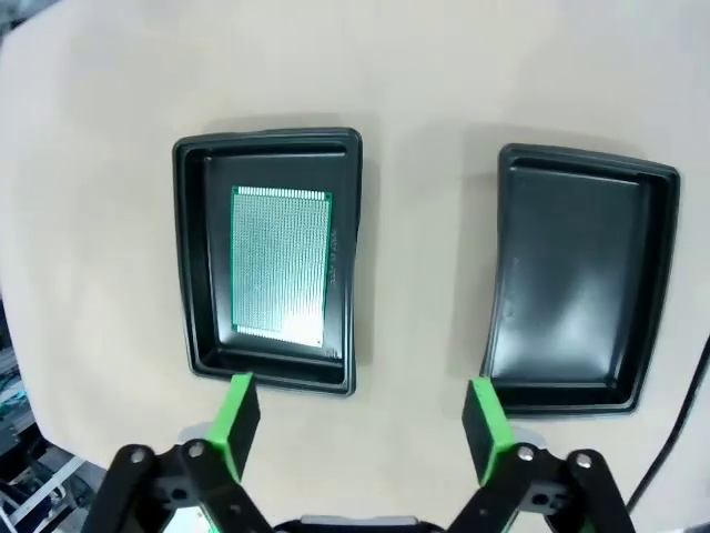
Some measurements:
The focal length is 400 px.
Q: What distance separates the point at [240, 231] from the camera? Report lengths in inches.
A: 11.9
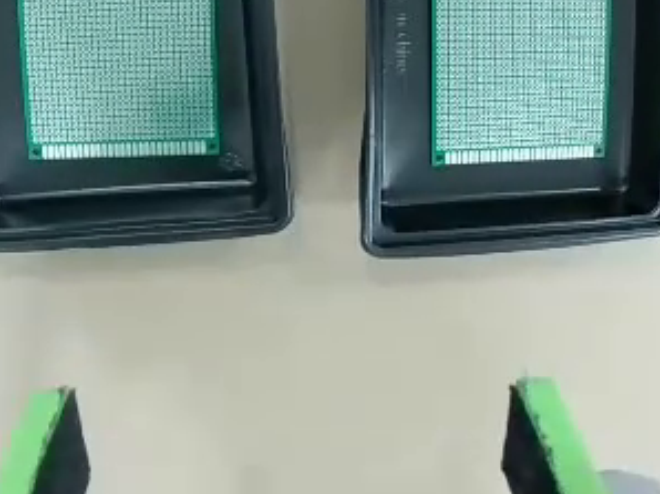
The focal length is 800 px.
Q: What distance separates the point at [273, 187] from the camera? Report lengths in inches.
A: 11.9
